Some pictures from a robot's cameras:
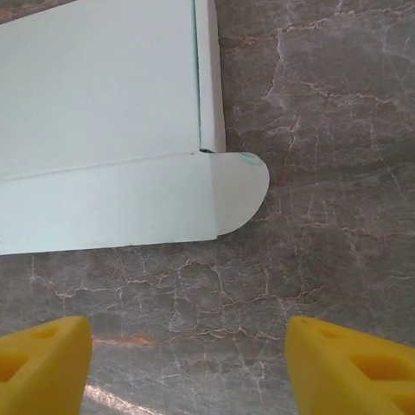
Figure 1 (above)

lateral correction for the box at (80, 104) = left
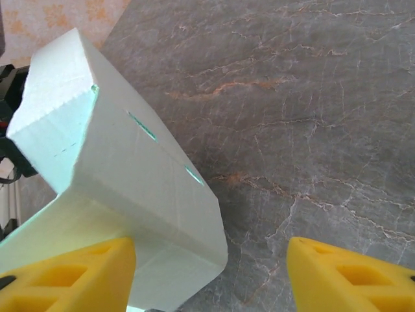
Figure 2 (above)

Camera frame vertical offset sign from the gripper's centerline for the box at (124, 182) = up
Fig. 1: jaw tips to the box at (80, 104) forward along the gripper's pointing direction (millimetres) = 114
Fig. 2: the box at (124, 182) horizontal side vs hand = left
